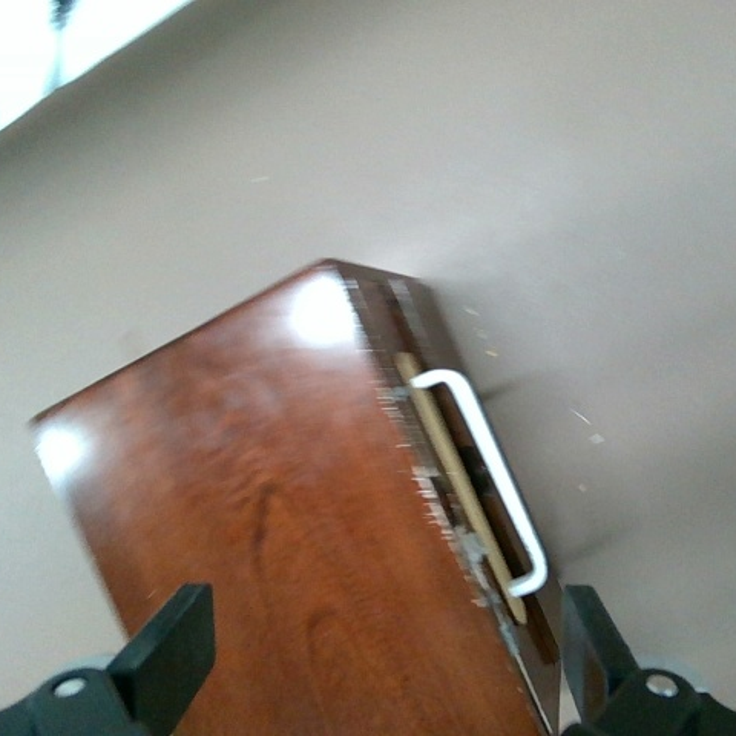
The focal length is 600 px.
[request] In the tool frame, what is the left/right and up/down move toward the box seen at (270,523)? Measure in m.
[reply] Move the gripper 0.091m left and 0.054m down.
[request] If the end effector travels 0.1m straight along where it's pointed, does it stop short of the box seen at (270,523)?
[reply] Yes.
